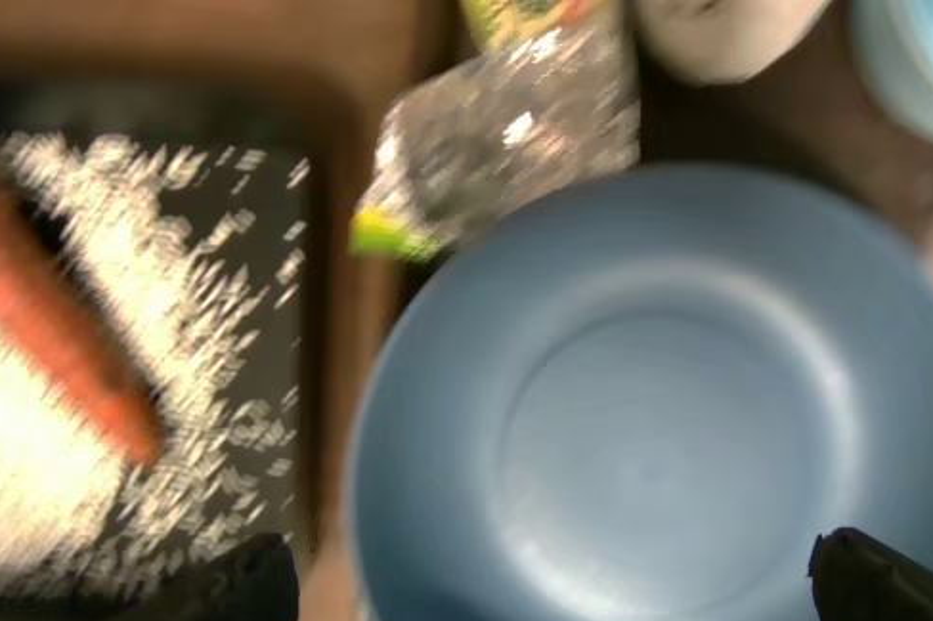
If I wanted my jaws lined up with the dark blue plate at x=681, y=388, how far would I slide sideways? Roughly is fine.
Roughly 2 in to the right for the dark blue plate at x=681, y=388.
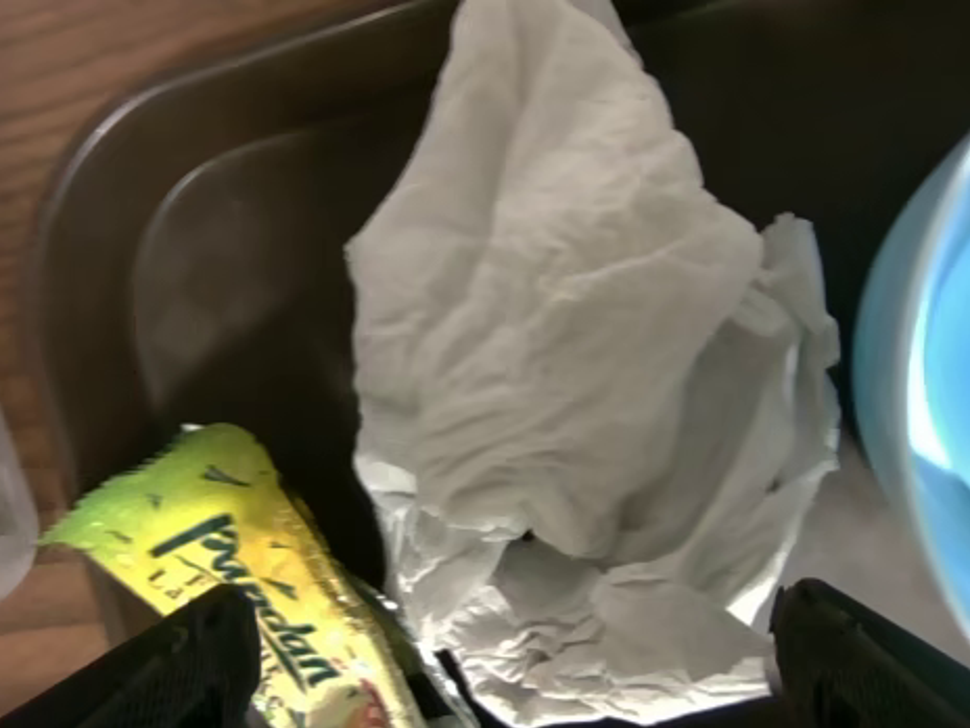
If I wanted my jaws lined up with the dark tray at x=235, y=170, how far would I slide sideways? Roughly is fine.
Roughly 2 in to the left for the dark tray at x=235, y=170.
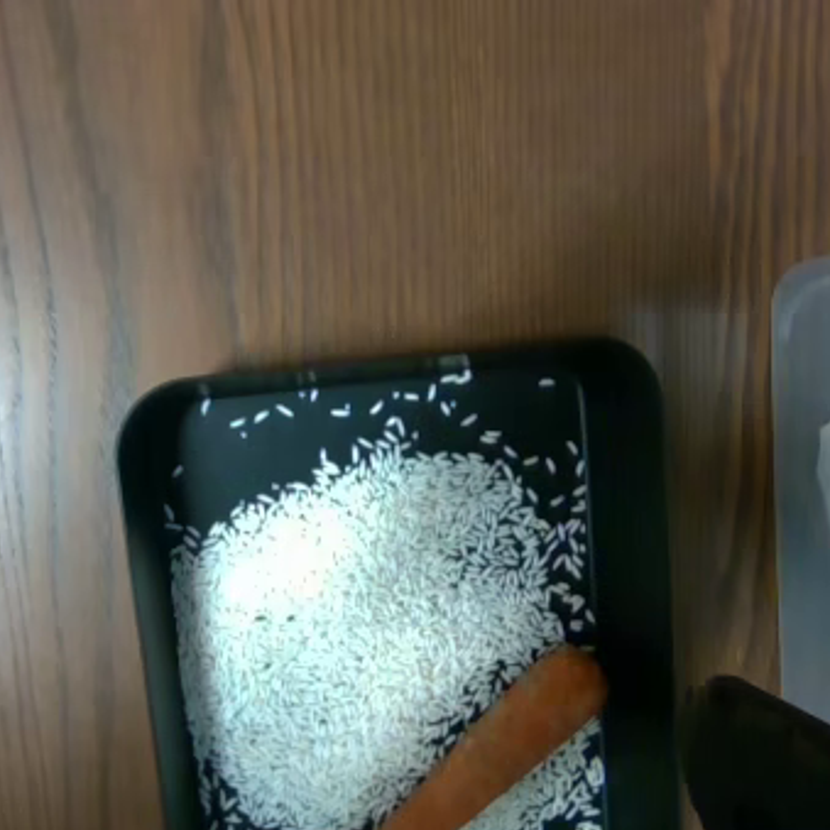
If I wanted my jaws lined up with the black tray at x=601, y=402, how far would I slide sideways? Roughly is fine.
Roughly 5 in to the right for the black tray at x=601, y=402.
